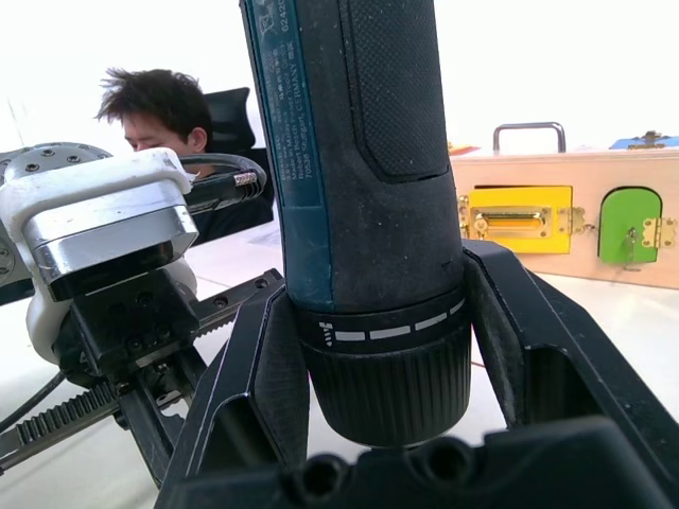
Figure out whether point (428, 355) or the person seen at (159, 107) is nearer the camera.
point (428, 355)
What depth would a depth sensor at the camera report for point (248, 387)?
0.062 meters
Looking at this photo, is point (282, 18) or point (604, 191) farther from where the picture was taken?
point (604, 191)
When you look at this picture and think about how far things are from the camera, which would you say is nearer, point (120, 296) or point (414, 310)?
point (414, 310)
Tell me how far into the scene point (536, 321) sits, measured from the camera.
0.063 meters
